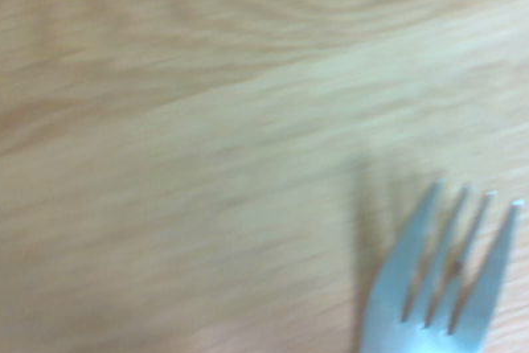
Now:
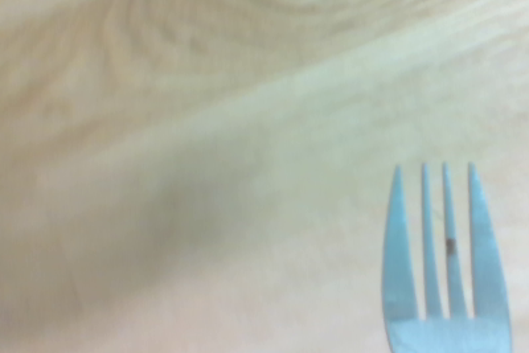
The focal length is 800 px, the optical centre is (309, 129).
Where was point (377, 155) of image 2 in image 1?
[418, 183]
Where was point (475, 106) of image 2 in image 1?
out of view
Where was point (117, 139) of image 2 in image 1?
[56, 129]
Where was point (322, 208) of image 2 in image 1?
[336, 250]
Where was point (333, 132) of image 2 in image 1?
[361, 146]
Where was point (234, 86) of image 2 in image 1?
[229, 68]
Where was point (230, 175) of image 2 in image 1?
[214, 193]
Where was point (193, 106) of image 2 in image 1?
[169, 91]
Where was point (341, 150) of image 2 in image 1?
[370, 171]
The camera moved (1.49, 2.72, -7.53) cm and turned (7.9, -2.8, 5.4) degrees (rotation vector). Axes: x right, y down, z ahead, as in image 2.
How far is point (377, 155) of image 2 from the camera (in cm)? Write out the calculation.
Same point in image 1: (418, 183)
Lens distortion: small
With the camera's turn undone = (418, 183) rotated by (-7.9, 2.8, -5.4) degrees = (471, 284)
Parallax in y = 284 - 155 = 129 px
Pixels from centre = 284 - 129 = 155 px
Depth = (focal length × move down - pixels from centre × move ahead) / parallax = (800 × 2.72 - 155 × (-7.53)) / 129 = (2176 - (-1167.15)) / 129 = 3343.15 / 129 = 25.9 cm
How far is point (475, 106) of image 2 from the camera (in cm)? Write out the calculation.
Same point in image 1: out of view, so can't triangulate
Depth by eye ≈ 26.2 cm
